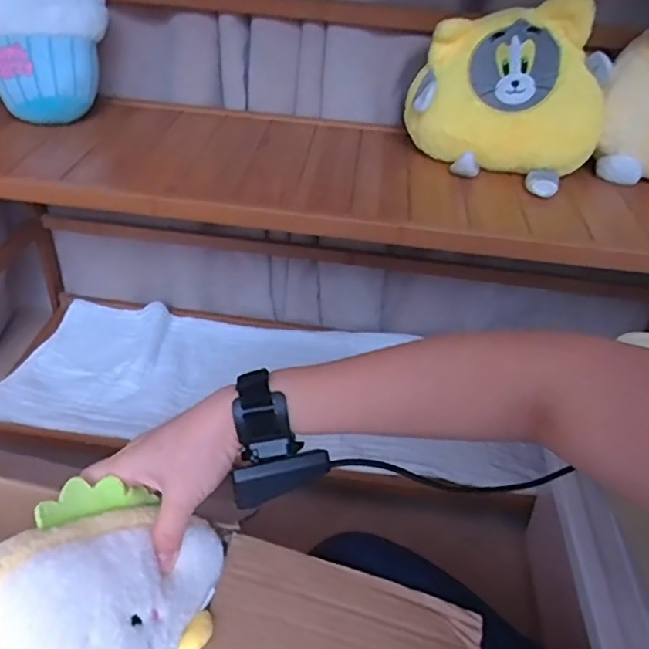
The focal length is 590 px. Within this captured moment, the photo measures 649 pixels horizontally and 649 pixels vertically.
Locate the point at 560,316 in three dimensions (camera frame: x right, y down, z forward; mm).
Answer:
(377, -12, 961)

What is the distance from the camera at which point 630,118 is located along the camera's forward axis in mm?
716

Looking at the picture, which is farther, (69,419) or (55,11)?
(69,419)

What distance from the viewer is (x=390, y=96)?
0.78m

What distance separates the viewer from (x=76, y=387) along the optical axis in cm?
85.3

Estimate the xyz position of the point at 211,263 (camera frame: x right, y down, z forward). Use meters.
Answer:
(-0.187, -0.101, 0.975)

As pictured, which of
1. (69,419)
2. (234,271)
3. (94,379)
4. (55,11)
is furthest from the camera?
(234,271)

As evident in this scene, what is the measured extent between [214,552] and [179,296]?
662 millimetres

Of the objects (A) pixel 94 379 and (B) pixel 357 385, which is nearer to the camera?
(B) pixel 357 385

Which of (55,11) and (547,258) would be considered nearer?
(547,258)

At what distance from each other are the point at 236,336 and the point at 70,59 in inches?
18.17

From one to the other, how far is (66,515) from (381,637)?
23.7 cm

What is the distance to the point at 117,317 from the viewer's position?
0.99 m

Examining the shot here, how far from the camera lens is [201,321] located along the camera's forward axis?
0.99 meters

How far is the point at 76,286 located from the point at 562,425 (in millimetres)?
894

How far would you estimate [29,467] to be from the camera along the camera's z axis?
0.67 metres

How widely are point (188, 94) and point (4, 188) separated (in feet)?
1.04

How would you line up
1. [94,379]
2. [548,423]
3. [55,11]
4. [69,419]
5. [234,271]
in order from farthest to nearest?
[234,271] > [94,379] > [69,419] > [55,11] > [548,423]

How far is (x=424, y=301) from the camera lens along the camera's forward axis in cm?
97.0

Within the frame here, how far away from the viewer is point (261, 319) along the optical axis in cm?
102.6

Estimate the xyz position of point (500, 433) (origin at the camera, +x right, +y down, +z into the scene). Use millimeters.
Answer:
(114, 71, 388)

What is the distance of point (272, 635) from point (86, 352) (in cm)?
63.6

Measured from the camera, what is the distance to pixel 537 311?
941 mm
